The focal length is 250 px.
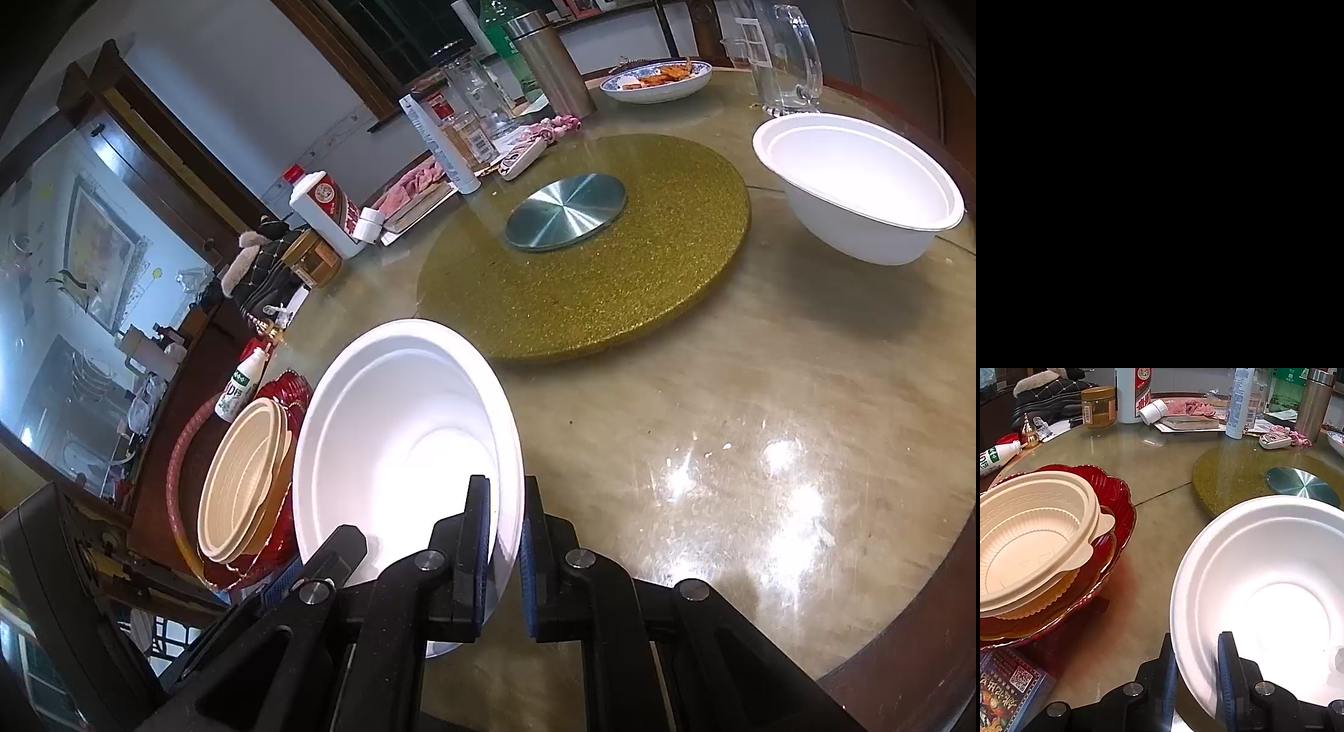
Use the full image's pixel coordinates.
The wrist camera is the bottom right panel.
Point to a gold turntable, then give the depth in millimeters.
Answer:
(1252, 481), 340 millimeters

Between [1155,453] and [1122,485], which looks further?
[1155,453]

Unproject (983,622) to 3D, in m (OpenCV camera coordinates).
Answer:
(-0.119, 0.043, 0.132)

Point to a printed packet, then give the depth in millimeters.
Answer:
(999, 692), 137 millimeters

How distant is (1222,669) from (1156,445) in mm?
450

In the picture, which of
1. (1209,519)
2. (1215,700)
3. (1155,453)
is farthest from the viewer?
(1155,453)

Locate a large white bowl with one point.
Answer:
[1293, 593]

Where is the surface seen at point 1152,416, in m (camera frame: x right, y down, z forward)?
(-0.027, -0.270, 0.469)

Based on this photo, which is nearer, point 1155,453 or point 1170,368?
point 1155,453

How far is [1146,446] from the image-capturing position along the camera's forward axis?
45.8 centimetres

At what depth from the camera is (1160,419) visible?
488mm

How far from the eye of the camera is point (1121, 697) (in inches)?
2.87

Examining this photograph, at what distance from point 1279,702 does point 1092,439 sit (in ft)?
1.790

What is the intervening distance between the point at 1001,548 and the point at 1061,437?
1.311 feet

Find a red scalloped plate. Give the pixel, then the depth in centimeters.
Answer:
(1115, 497), 20.8 centimeters

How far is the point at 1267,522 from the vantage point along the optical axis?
13.8 centimetres

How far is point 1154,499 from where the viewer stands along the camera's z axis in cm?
33.7

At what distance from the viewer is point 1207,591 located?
0.127 metres

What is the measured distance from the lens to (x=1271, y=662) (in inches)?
5.01

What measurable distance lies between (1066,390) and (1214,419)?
0.407 m

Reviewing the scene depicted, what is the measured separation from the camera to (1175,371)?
137.9 centimetres
